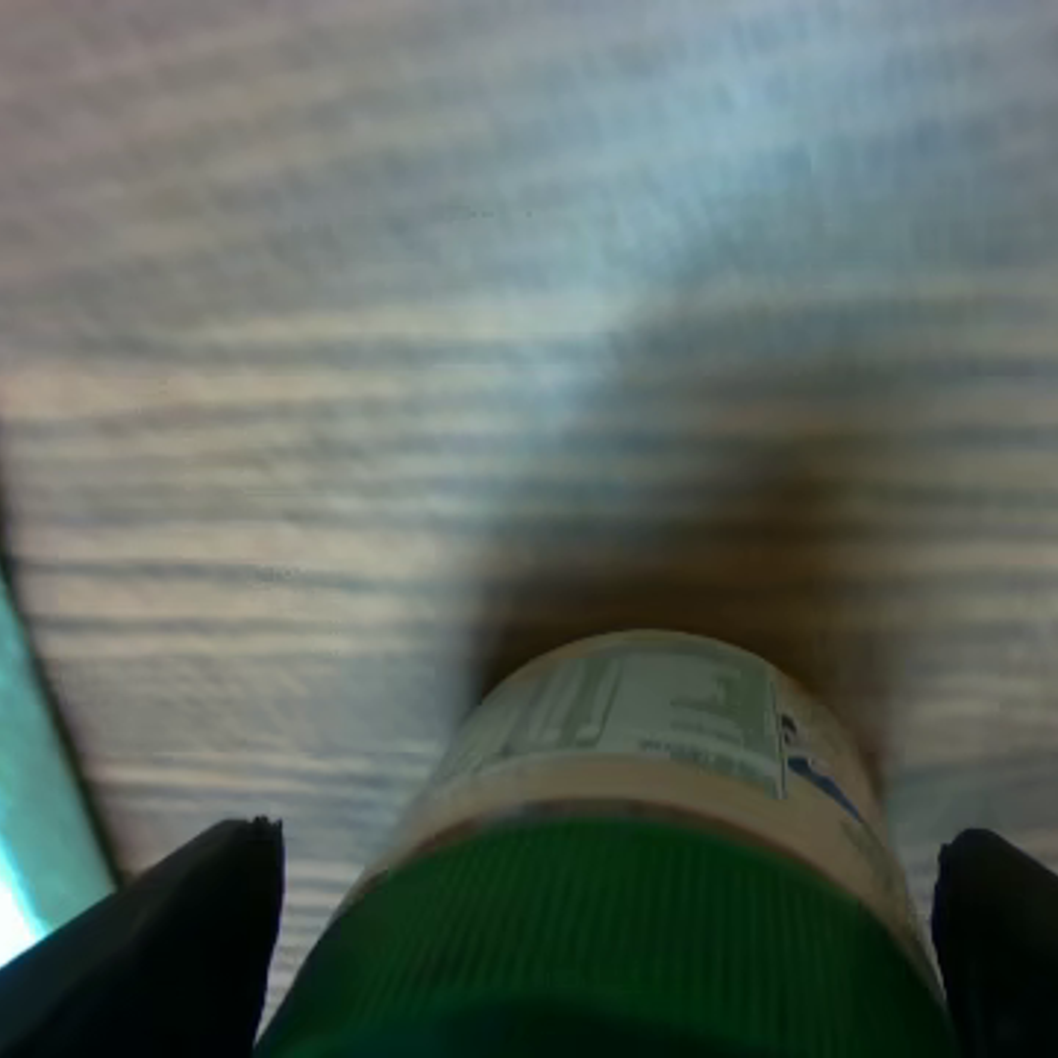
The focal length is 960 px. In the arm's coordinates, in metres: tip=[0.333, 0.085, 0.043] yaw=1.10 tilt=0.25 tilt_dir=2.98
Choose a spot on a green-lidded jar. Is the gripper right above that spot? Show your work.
Green-lidded jar: pixel (633, 897)
Spot straight below the gripper: (641, 690)
Error right in the picture ≈ 0.003 m
Error up in the picture ≈ 0.009 m, ignoring height (the point only appears below the landing spot because of the viewpoint)
Picture right, in the arm's axes = (cos(yaw), sin(yaw)) = (cos(1.10), sin(1.10)) = (0.454, 0.891)
Picture up, in the arm's axes = (-sin(yaw), cos(yaw)) = (-0.891, 0.454)
Move = error right × picture right + error up × picture up = 0.003 × (0.454, 0.891) + 0.009 × (-0.891, 0.454) = (-0.007, 0.007) m
Goal = tip + move = (0.333, 0.085) + (-0.007, 0.007) = (0.326, 0.092) m
Distance to move = √((-0.007)² + 0.007²) = 0.010 m
Lined up (within 0.02 m)? 0.010 < 0.02, so yes
